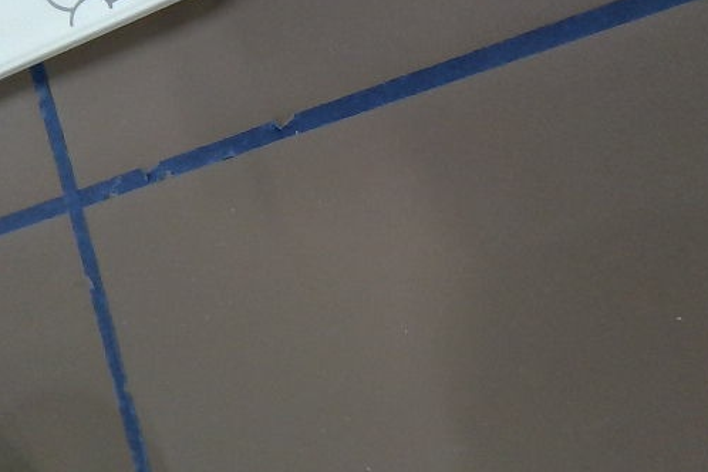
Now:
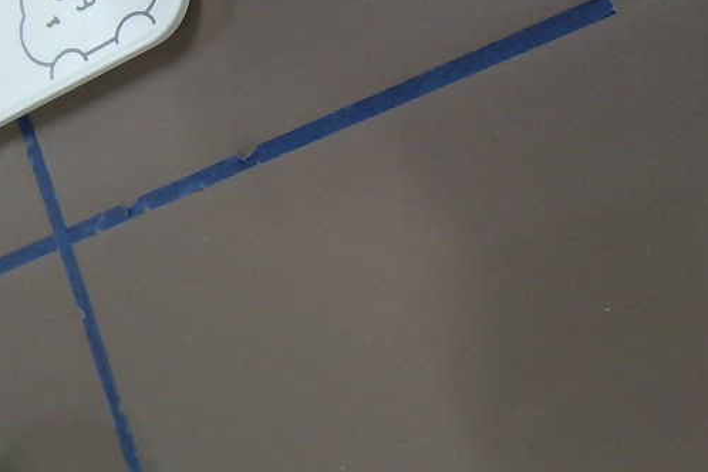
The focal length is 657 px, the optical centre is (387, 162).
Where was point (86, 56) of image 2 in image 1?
[111, 2]
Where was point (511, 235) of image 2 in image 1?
[576, 230]
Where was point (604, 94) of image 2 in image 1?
[697, 81]
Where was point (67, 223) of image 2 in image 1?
[79, 185]
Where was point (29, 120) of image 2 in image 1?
[43, 68]
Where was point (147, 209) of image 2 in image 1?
[169, 175]
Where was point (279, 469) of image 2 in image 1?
[298, 465]
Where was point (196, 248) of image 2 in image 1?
[222, 220]
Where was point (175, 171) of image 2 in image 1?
[203, 135]
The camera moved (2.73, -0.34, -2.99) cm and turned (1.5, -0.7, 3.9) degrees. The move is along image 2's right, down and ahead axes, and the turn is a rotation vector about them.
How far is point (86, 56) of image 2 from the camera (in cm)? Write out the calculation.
Match in image 1: (111, 2)
Lens distortion: small
Corrected for the turn = (111, 2) rotated by (-1.5, 0.7, -3.9) degrees = (112, 39)
Parallax in x = 112 - 86 = 26 px
Pixels from centre = 112 - 387 = -275 px
Depth = (focal length * move right - pixels from centre * move ahead) / parallax = (657 * 2.73 - (-275) * (-2.99)) / 26 = (1793.61 - 822.25) / 26 = 971.36 / 26 = 37.4 cm
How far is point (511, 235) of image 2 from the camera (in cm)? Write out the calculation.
Match in image 1: (576, 230)
Lens distortion: small
Corrected for the turn = (576, 230) rotated by (-1.5, 0.7, -3.9) degrees = (590, 234)
Parallax in x = 590 - 511 = 79 px
Pixels from centre = 590 - 387 = 203 px
Depth = (focal length * move right - pixels from centre * move ahead) / parallax = (657 * 2.73 - 203 * (-2.99)) / 79 = (1793.61 - (-606.97)) / 79 = 2400.58 / 79 = 30.4 cm
